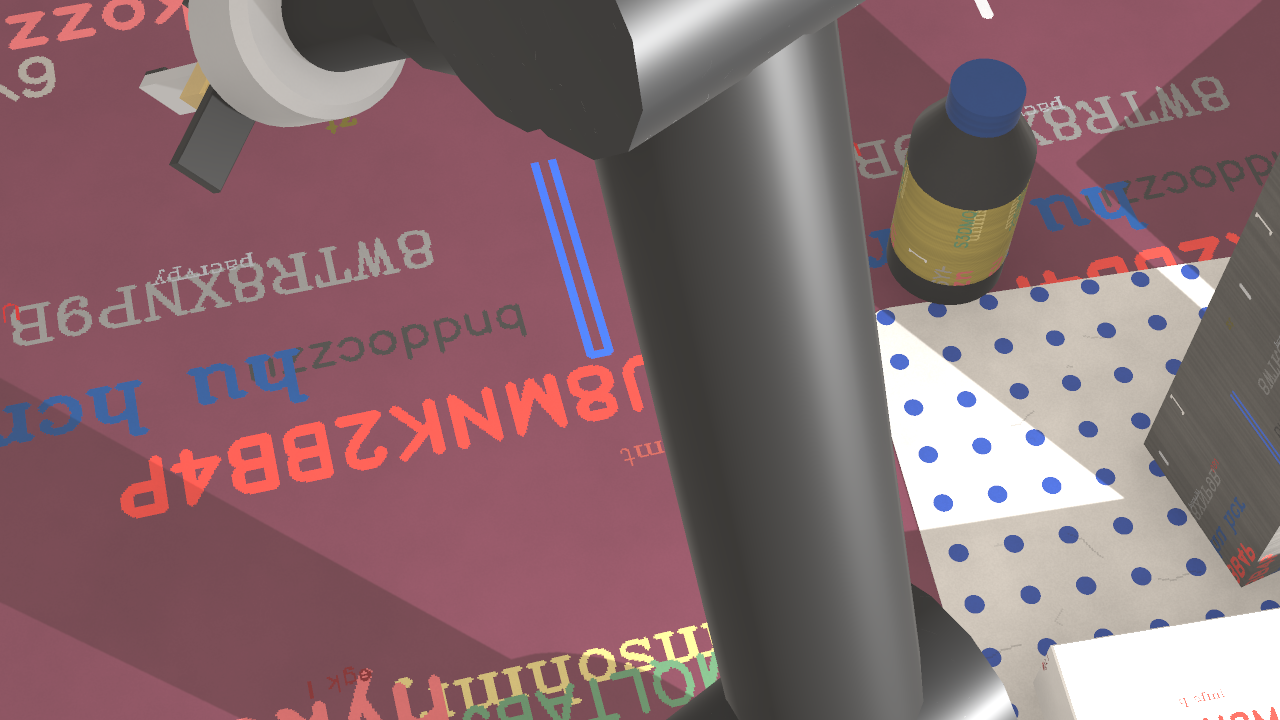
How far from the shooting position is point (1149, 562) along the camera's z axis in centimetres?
80.6

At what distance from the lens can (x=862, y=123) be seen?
92.6 centimetres

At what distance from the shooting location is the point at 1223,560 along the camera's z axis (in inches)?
31.72

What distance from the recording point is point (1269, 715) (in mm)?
732

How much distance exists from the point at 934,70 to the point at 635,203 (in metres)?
0.54

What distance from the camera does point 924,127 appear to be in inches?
31.97

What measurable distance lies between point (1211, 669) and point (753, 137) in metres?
0.41

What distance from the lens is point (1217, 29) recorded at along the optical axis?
3.158 ft

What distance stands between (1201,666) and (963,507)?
0.12 metres

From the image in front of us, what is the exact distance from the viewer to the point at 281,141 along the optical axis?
2.994ft

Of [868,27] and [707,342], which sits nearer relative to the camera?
[707,342]

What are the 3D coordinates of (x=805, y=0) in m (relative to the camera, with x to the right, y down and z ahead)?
(0.032, -0.070, 0.388)

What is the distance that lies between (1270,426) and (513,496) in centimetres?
29.7

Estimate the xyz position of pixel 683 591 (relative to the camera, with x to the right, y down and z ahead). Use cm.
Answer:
(1.7, 9.2, 79.5)

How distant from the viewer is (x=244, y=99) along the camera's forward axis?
2.215ft

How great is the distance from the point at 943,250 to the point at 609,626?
0.698 ft

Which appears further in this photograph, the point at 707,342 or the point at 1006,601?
the point at 1006,601

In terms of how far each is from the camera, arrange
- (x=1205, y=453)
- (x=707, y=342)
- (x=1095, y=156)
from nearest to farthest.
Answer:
1. (x=707, y=342)
2. (x=1205, y=453)
3. (x=1095, y=156)

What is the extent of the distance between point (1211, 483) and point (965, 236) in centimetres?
14.1

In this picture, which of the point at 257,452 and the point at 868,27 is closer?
the point at 257,452

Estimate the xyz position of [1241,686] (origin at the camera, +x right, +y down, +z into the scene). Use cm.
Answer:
(22.2, 12.1, 73.8)

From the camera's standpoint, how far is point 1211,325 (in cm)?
75.1

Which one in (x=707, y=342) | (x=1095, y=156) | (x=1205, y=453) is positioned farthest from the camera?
(x=1095, y=156)
